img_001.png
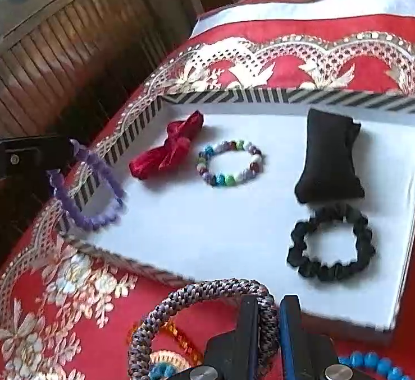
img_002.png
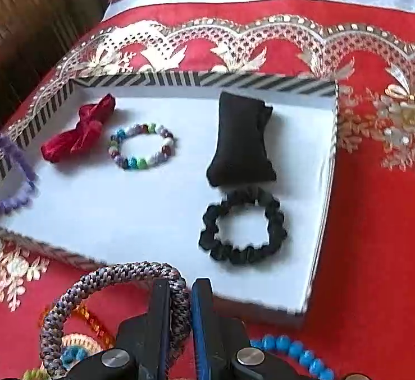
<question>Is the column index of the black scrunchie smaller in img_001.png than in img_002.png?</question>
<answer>No</answer>
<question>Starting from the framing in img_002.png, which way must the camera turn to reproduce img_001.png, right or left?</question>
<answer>Left</answer>
